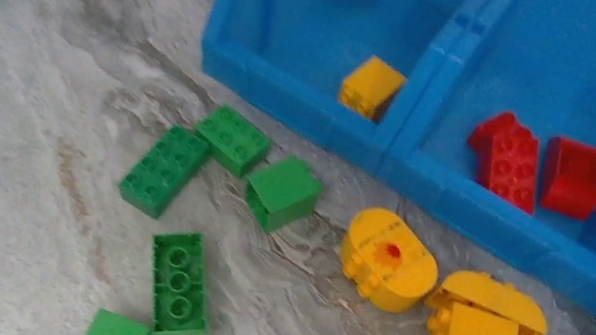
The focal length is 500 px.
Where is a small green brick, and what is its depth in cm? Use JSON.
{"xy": [239, 144], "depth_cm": 35.5}
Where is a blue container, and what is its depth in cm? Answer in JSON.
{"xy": [534, 36], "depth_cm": 42.5}
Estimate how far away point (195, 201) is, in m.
0.352
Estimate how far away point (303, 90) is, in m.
0.333
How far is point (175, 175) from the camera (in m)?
0.340
